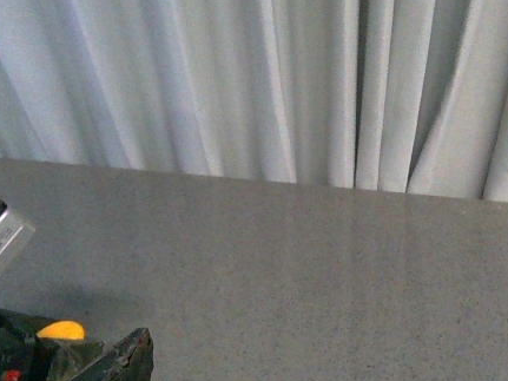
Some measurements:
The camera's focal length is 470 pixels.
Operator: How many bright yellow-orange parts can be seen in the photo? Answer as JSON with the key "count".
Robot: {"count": 1}
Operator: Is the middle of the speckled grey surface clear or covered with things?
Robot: The middle of the surface is clear.
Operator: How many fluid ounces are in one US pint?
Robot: 16 US fluid ounces
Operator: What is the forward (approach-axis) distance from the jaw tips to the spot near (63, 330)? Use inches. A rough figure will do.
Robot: 7 inches
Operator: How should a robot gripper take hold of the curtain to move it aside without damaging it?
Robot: Pinch a fold gently and slide it sideways.
